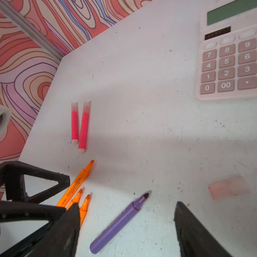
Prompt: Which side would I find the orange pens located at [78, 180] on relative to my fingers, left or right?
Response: left

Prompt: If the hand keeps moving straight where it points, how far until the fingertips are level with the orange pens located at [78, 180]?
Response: 15.2cm

